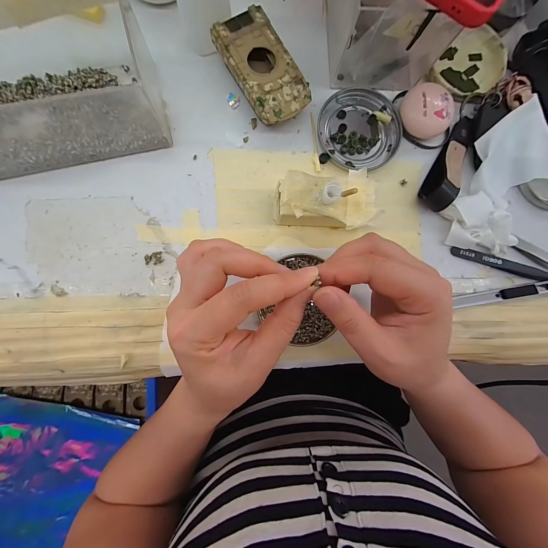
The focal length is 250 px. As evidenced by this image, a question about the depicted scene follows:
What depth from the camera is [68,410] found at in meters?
0.456

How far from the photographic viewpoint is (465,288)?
9.49 inches

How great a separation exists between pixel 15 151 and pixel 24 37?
0.085 meters

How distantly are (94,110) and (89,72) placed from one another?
0.042 meters

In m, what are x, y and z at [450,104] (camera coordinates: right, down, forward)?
(0.161, -0.154, 0.226)

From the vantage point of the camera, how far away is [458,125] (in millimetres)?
246

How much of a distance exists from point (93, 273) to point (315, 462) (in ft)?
0.818

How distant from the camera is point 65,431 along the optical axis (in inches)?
18.00

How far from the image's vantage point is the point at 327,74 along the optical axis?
24.7cm

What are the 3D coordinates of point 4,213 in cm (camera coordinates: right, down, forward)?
(-23.4, -5.2, 21.5)

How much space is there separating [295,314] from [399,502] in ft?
0.520

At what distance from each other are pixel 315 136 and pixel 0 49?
26.2cm

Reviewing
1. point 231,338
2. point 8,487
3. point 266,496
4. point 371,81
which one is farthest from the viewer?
point 8,487

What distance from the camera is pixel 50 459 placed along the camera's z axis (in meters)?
0.455

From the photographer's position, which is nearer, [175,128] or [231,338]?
[231,338]

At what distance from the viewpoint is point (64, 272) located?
21.7 cm

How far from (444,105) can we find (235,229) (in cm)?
22.1

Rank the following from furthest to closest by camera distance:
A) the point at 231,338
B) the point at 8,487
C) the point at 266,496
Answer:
1. the point at 8,487
2. the point at 266,496
3. the point at 231,338

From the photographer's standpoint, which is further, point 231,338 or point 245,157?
point 245,157

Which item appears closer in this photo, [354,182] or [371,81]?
[354,182]

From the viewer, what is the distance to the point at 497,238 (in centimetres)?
23.3

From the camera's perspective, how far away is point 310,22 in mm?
247

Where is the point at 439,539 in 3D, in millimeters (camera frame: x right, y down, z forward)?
(104, 167, 156)
